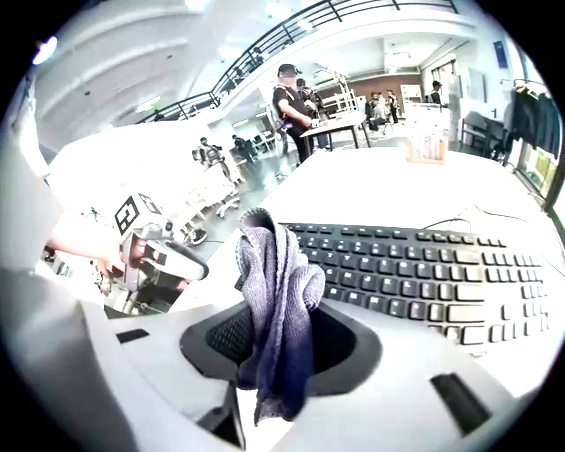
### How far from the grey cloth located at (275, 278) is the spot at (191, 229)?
~3.02 m

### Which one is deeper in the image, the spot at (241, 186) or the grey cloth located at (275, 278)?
The spot at (241, 186) is the farther one.

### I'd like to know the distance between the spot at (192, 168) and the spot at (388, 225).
Straight line: 3.54 m.

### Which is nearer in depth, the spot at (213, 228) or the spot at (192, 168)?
The spot at (213, 228) is nearer.

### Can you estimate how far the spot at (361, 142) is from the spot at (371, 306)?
Estimated: 3.74 m.

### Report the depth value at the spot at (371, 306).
About 0.09 m from the camera.

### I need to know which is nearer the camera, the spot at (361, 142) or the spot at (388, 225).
The nearer one is the spot at (388, 225).

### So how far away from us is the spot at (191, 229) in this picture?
Estimated at 2.45 m.

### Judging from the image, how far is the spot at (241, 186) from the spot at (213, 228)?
I get 1.51 m.

